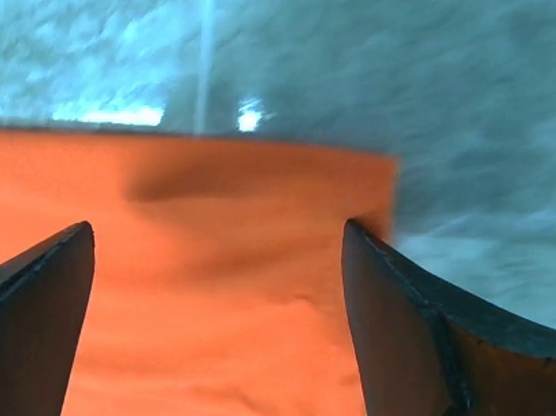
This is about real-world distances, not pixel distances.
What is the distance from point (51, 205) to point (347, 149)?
10.1 cm

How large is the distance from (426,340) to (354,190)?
72 millimetres

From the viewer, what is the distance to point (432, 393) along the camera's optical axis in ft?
0.272

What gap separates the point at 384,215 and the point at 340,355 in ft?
0.192

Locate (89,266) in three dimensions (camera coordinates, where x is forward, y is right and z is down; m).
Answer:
(0.143, -0.051, 0.016)

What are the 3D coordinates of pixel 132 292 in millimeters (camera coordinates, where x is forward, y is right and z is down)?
(191, -52, 30)

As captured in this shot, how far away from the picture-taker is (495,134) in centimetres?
13.5

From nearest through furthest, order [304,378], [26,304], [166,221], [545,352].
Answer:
[545,352] < [26,304] < [166,221] < [304,378]

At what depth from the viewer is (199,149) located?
0.153 meters

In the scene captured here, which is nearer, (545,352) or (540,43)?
(545,352)

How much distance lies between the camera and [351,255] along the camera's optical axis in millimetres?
139

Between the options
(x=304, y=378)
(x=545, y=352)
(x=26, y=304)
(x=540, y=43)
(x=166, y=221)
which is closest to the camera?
(x=545, y=352)

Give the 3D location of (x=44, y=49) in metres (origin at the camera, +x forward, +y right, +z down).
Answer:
(0.144, -0.066, -0.045)

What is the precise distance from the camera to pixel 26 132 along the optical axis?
16.1 cm

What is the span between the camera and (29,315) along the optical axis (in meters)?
0.101

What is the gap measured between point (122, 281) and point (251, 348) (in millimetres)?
51

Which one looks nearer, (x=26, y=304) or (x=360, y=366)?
(x=26, y=304)

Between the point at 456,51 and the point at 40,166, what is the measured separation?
12.7 cm

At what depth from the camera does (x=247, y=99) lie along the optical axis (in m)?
0.142

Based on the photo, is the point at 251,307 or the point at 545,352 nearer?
the point at 545,352

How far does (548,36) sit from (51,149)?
0.456 ft

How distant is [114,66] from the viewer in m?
0.143

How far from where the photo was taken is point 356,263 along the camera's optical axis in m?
0.132
